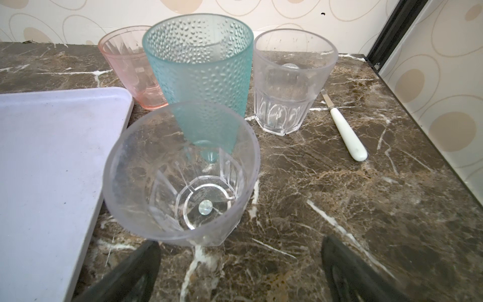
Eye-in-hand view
How far forward must the end effector still travel before its fingertips draw level with the small pink tumbler near column 119, row 45 in millimeters? Answer: 186 mm
lateral offset of the small pink tumbler near column 119, row 45 from the gripper fingers in millimeters? Answer: left by 151 mm
